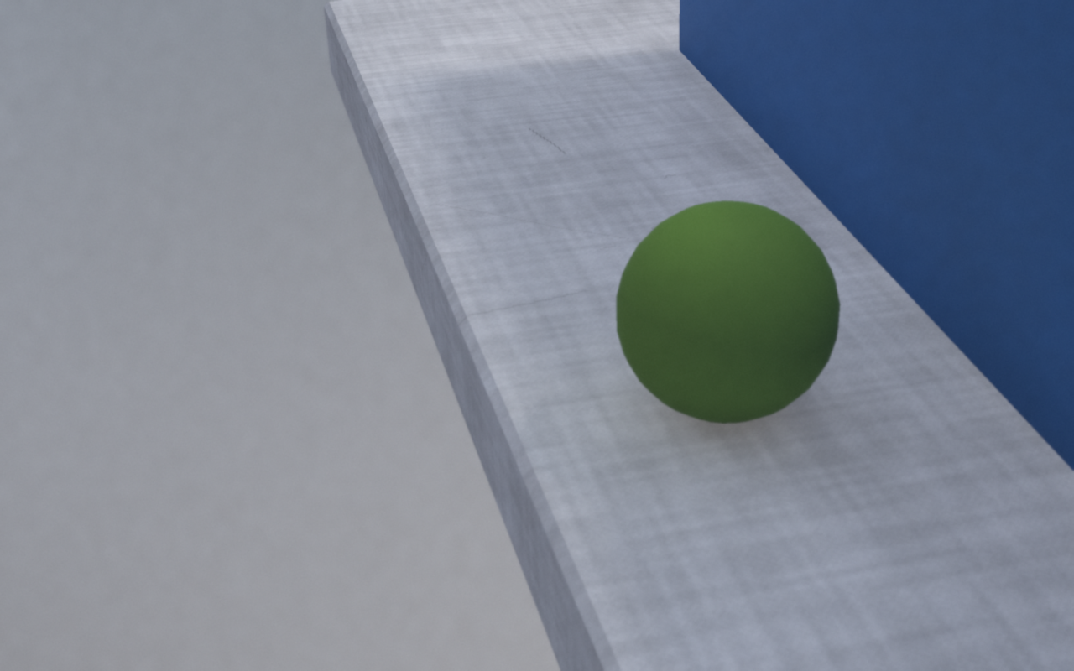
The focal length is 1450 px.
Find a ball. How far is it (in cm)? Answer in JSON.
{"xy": [727, 311], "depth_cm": 25.8}
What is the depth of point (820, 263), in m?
0.268
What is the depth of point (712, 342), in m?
0.260
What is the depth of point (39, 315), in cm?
236.7
